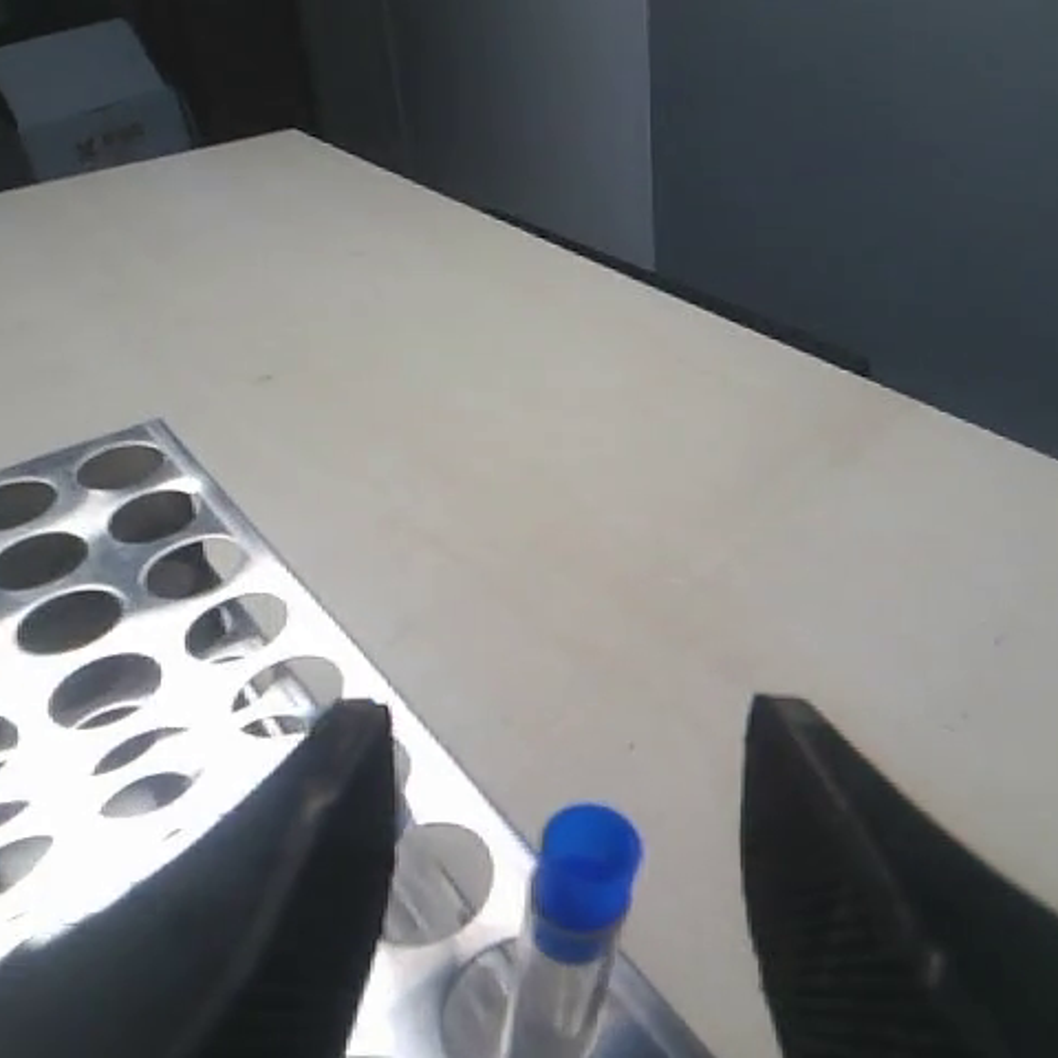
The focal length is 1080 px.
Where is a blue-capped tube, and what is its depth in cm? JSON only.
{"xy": [591, 849], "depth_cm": 12.5}
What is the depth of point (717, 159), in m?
0.961
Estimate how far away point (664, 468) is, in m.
0.414
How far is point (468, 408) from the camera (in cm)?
46.3
